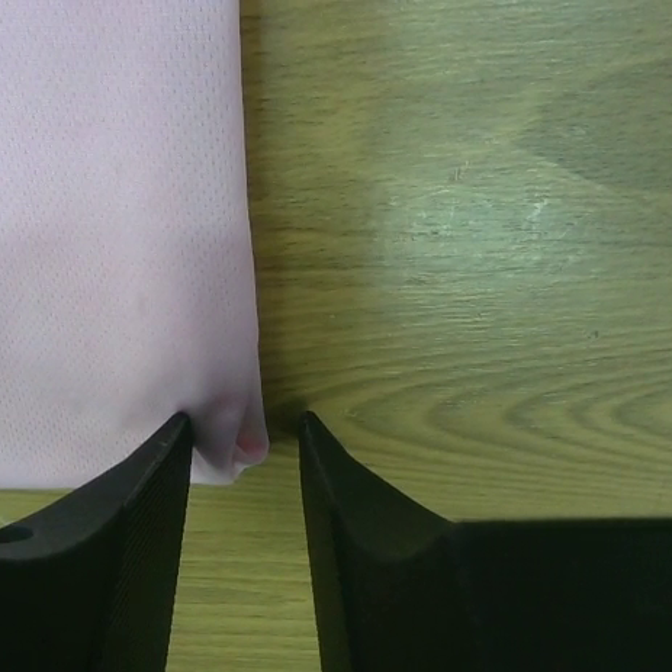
How far forward, along the gripper's axis, is the pink cloth at 26,276 from the tips of the jaws in millimeters? Just the number.
Answer: 15
In this picture, the pink cloth at 26,276 is left of the gripper or right?
Answer: left
